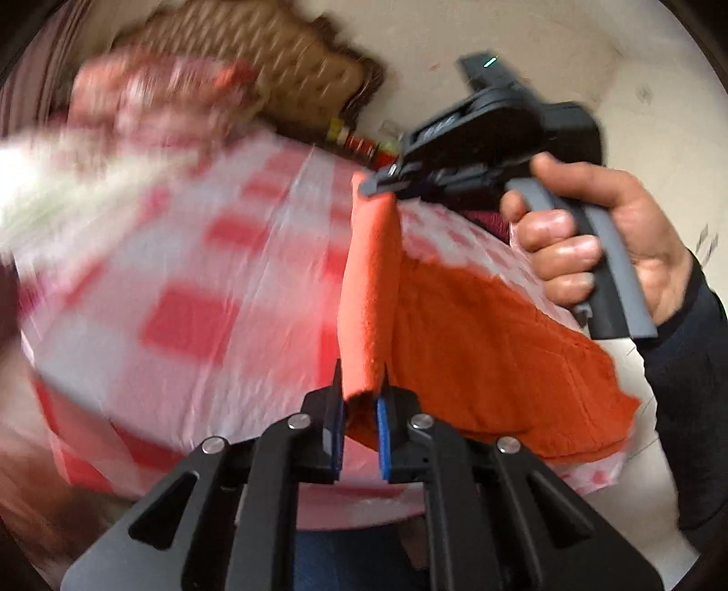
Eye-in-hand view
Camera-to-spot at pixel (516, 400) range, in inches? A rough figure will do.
9

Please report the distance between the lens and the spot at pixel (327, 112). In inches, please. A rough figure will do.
50

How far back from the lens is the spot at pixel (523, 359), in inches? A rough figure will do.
11

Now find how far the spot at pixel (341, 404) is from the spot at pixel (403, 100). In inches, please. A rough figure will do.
66

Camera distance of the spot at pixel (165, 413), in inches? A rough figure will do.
4

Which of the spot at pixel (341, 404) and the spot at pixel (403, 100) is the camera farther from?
spot at pixel (403, 100)

